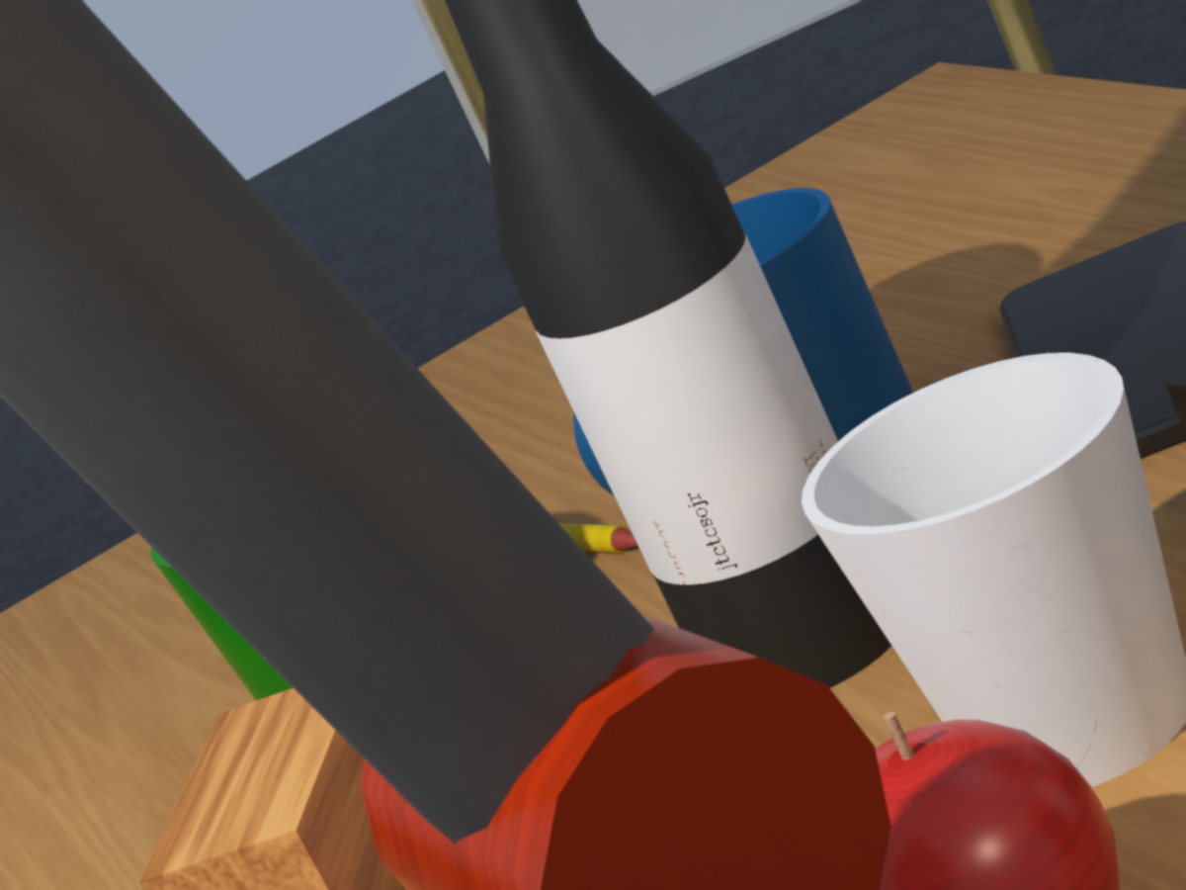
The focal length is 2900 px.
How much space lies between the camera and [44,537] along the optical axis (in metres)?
3.85

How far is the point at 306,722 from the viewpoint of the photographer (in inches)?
29.40

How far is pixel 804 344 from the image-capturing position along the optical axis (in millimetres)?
860

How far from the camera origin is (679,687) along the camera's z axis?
1.500 ft

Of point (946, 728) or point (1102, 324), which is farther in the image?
point (1102, 324)

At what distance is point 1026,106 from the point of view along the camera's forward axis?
3.695 ft

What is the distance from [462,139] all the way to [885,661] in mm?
4096

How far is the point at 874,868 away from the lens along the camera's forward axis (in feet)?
1.57

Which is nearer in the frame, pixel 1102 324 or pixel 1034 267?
pixel 1102 324

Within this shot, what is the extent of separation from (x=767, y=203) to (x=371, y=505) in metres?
0.48

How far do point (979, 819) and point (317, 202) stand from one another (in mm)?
4343

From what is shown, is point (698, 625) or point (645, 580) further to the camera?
point (645, 580)

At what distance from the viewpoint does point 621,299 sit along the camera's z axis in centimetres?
72.4

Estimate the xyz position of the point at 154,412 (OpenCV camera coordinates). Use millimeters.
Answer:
(-64, -5, 425)

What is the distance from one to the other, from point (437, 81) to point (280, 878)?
15.252 ft

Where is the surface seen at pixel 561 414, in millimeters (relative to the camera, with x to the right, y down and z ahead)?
(-11, -11, 1040)

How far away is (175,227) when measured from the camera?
0.42 meters
